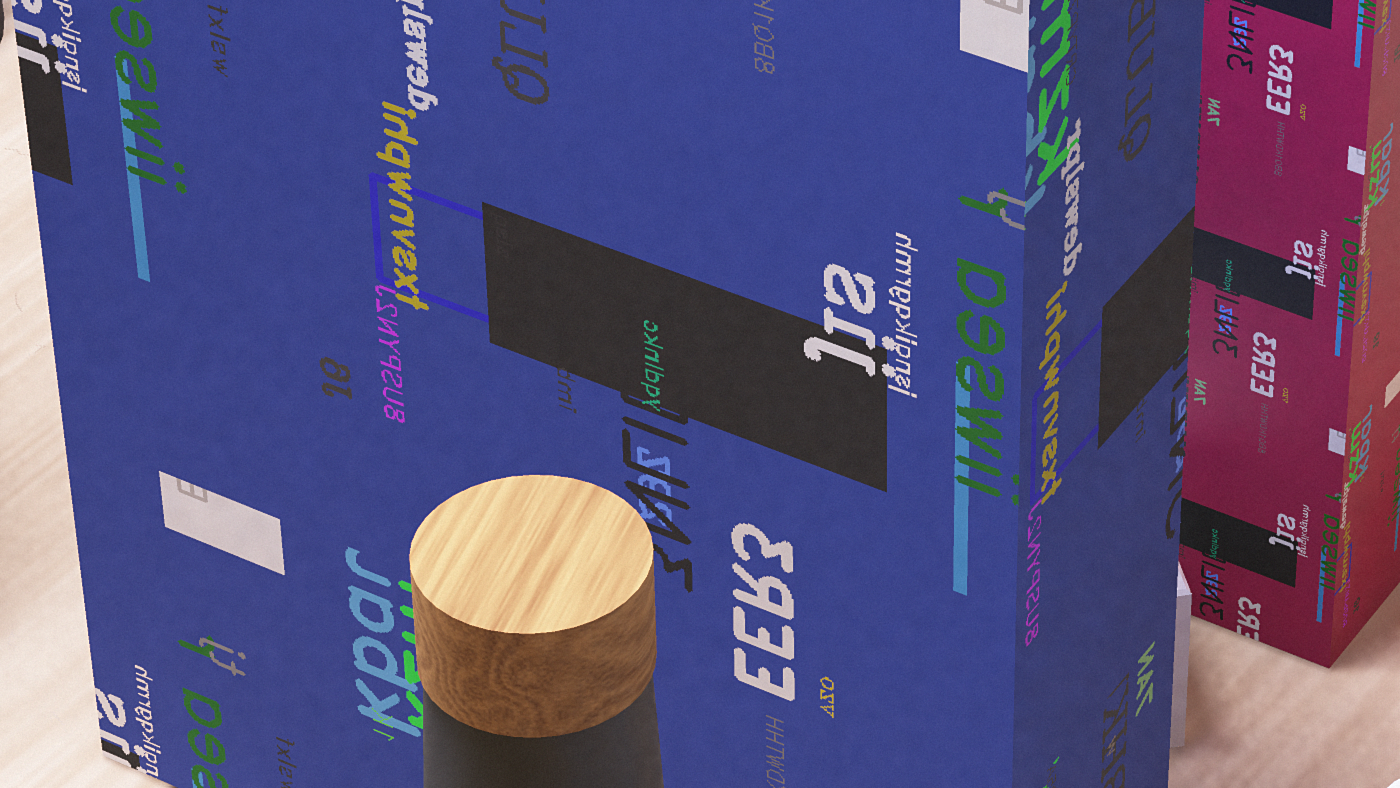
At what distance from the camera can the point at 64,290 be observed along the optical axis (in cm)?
90.9

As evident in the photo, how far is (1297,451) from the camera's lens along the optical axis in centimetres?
96.4

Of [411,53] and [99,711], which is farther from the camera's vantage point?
[99,711]

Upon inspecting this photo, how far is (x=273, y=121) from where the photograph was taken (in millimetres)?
856

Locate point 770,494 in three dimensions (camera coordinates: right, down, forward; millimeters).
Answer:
(11, 16, 841)

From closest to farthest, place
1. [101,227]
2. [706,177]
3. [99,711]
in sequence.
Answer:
1. [706,177]
2. [101,227]
3. [99,711]

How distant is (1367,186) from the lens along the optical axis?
922 mm

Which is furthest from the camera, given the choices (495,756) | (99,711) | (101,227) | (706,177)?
(99,711)

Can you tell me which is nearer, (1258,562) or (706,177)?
(706,177)

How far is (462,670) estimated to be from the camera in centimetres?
66.0

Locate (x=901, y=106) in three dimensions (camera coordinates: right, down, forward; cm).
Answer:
(2.9, -4.1, 77.9)

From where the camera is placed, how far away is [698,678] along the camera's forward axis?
87.5 centimetres

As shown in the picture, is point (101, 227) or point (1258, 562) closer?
point (101, 227)

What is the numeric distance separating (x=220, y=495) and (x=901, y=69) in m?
0.190

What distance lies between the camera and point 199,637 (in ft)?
3.091

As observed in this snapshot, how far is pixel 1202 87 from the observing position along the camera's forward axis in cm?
92.9

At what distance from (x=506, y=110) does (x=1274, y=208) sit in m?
0.170

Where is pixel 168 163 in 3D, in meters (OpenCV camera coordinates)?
(-0.086, -0.037, 0.876)

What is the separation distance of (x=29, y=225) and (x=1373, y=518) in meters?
0.292

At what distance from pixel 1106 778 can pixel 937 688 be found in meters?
0.052

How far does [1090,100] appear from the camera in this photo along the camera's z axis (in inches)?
30.92

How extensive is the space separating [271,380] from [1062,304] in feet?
0.506

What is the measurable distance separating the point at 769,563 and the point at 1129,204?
86 millimetres
